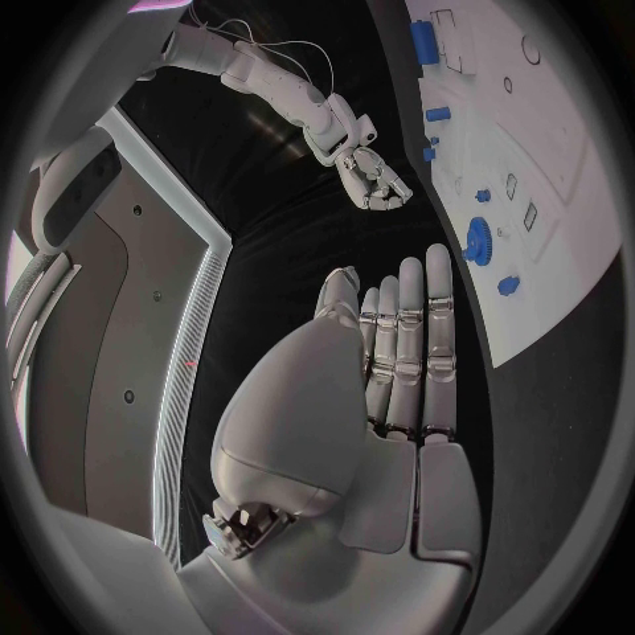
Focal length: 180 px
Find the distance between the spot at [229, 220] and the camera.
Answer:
about 1521 mm
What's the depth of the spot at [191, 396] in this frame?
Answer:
about 1137 mm
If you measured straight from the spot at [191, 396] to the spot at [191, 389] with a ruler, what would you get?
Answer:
about 41 mm
